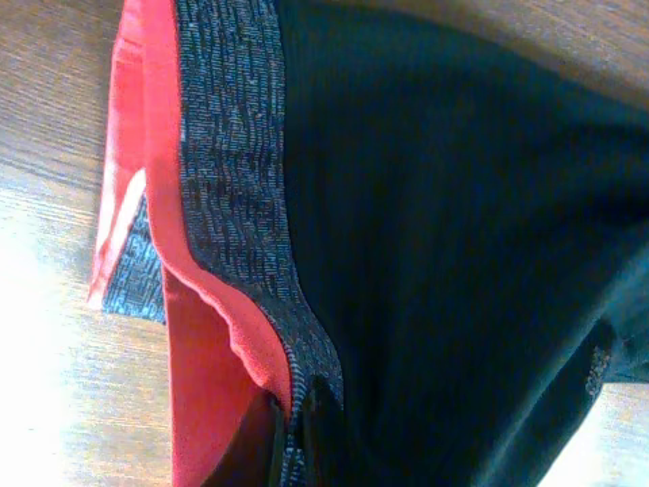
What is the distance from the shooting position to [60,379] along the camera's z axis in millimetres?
290

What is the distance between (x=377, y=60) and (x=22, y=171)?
7.85 inches

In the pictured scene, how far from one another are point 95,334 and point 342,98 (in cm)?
21.6

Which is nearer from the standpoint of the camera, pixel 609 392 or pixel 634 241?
pixel 634 241

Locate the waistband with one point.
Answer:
[230, 203]

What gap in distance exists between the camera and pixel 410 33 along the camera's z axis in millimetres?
230

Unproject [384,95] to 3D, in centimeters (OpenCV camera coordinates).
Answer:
(3.2, -8.1, 24.2)

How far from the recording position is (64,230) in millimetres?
245

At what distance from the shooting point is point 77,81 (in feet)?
0.70

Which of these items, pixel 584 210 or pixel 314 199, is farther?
pixel 584 210

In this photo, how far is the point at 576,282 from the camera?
0.30 meters

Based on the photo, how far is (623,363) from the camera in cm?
36.2

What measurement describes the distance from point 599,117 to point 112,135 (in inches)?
11.12

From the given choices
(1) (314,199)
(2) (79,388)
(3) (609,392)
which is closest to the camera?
(1) (314,199)

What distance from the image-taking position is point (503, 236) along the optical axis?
294 millimetres

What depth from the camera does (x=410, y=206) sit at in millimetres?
273

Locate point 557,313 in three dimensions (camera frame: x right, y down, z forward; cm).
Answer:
(15.6, 4.7, 30.2)

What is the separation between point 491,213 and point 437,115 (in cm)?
7.5
